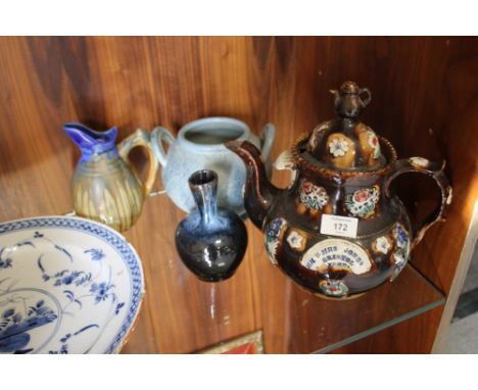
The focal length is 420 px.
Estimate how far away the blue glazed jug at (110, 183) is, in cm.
57.7
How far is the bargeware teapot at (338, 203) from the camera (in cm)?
44.9
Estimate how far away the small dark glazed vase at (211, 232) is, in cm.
54.2
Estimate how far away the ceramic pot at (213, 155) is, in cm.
58.3
